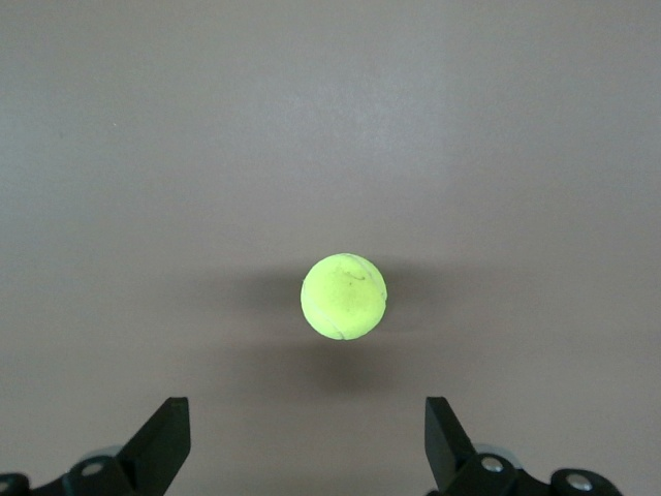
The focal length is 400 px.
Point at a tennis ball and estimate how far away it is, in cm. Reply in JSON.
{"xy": [343, 291], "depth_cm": 29.4}
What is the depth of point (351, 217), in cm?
33.0
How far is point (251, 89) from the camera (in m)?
0.316
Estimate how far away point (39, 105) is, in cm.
32.3
